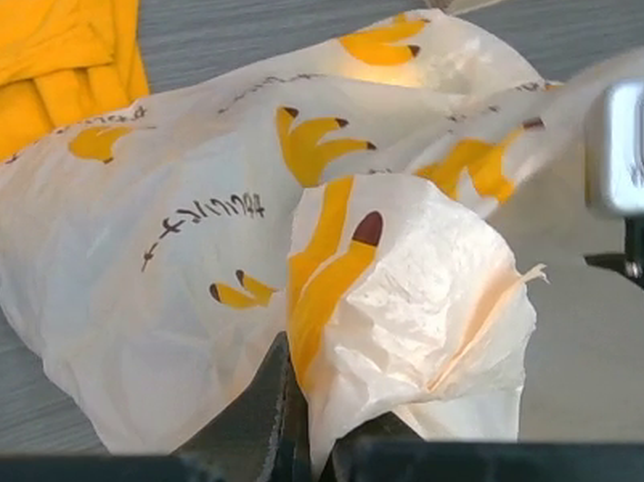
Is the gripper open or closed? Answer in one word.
Closed

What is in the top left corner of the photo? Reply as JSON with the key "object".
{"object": "folded yellow-orange cloth"}

what depth is the bag near (402, 304) at
(in centimeters) Reply in plain English.
From the viewpoint of this photo, the bag near (402, 304) is 9.8 cm away.

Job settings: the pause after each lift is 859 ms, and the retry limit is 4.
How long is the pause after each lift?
859 ms

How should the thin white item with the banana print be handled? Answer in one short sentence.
Move it slowly and gently so the thin material doesn't snag or tear.

